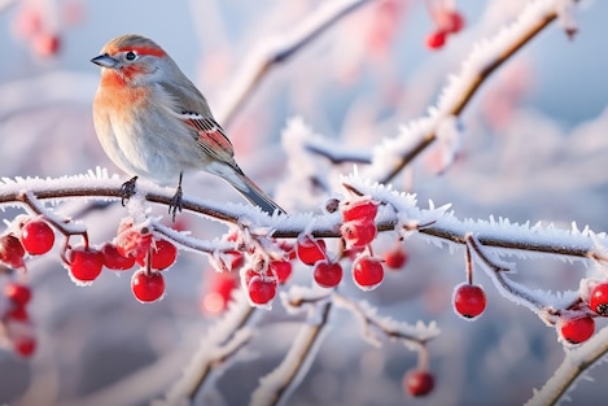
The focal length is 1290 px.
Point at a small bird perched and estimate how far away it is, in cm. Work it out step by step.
Pixel: (161, 121)
Opposite edges: (99, 56), (270, 213)
Size in pixels = sqrt((270 - 99)^2 + (213 - 56)^2) = 232 px
Real size ≈ 12.5 cm
Distance from the camera = focal length * real size / size in pixels = 1290 * 12.5 / 232 = 69.5 cm
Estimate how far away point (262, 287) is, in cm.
56.3
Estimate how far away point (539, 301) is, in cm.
54.5
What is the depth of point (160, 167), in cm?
68.9
